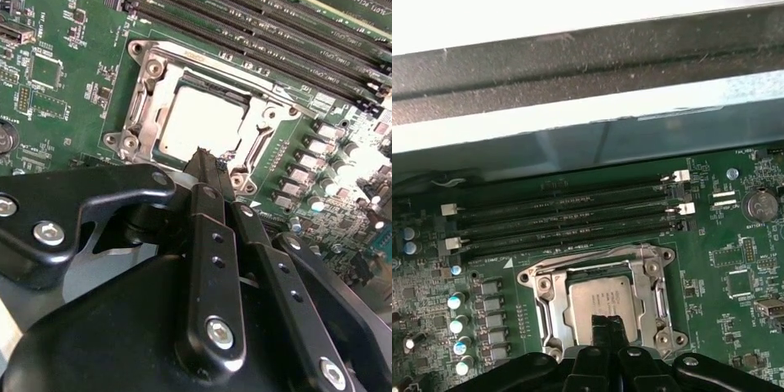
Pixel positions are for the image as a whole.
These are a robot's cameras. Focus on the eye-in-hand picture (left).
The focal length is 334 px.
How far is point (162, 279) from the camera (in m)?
0.081
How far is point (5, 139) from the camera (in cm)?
20.2
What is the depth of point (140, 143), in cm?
20.1
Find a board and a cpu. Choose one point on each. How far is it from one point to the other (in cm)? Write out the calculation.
Board: pixel (38, 68), depth ≈ 18.5 cm
Cpu: pixel (207, 127), depth ≈ 19.1 cm
Gap across the image ≈ 10.0 cm
Depth gap = 19.1 - 18.5 = 0.6 cm
Total distance = √(gap across the image² + depth gap²) = √(10.0² + 0.6²) = 10.0 cm
